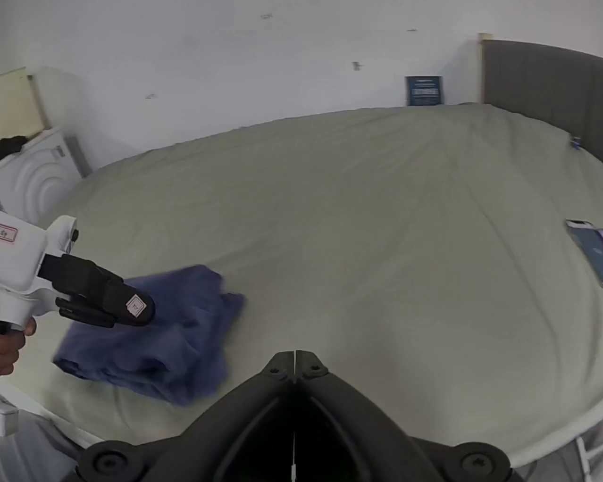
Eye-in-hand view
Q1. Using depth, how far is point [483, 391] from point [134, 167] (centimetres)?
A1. roughly 122.1 cm

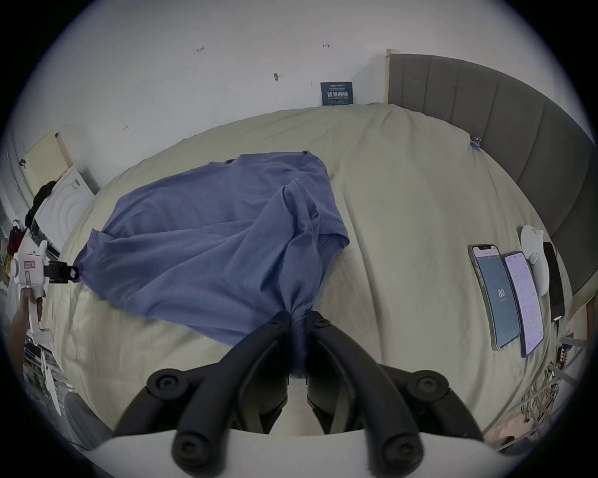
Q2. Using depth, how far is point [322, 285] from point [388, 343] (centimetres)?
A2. roughly 8.7 cm

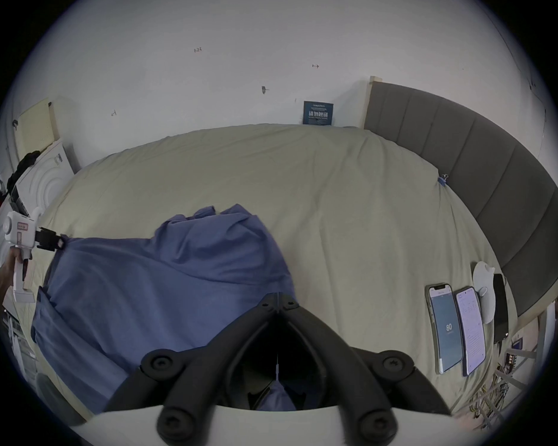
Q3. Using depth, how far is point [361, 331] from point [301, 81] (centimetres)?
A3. roughly 105.0 cm

